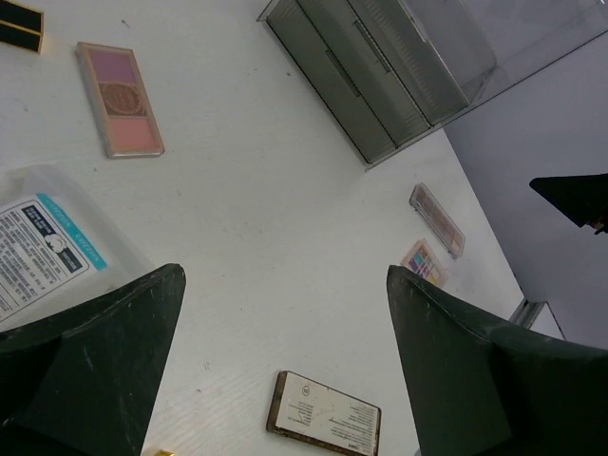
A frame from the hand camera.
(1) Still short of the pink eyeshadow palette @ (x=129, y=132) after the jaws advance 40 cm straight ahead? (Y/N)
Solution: N
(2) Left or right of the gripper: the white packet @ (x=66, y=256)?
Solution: Left, I think.
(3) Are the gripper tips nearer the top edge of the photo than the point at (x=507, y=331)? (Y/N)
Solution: Y.
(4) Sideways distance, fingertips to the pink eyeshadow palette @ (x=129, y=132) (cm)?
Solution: 14.0 cm left, approximately.
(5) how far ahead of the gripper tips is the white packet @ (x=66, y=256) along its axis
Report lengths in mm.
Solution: Approx. 50 mm.
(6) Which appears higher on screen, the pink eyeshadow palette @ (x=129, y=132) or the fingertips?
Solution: In the image, the pink eyeshadow palette @ (x=129, y=132) appears higher than the fingertips.
